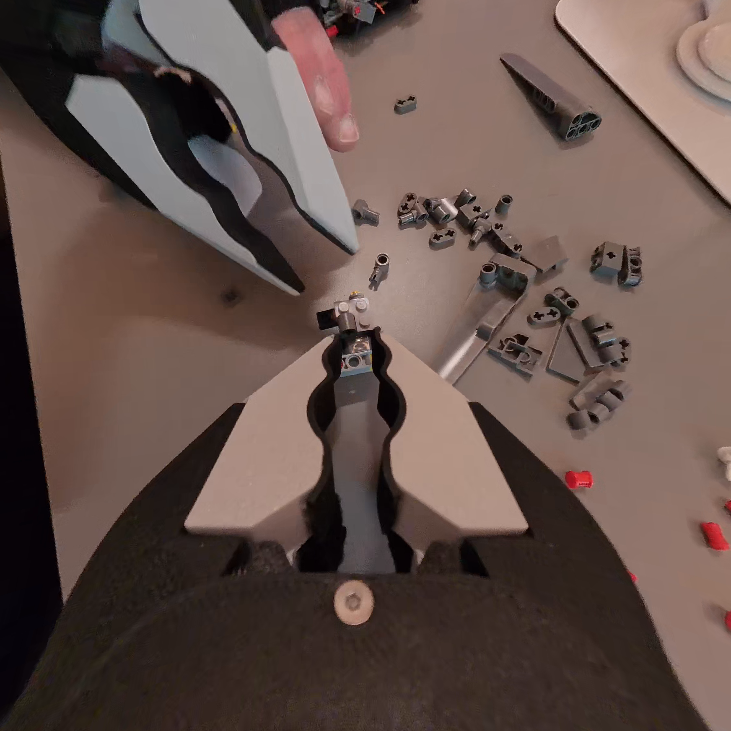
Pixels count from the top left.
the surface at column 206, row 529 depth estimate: 6.2 centimeters.
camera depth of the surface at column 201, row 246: 18.8 centimeters.
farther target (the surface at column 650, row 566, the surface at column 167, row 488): The surface at column 650, row 566.
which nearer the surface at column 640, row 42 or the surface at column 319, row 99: The surface at column 319, row 99.
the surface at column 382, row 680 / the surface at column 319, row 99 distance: 16.8 centimeters.
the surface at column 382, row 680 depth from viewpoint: 4.2 centimeters.
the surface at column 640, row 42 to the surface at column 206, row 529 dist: 38.8 centimeters.
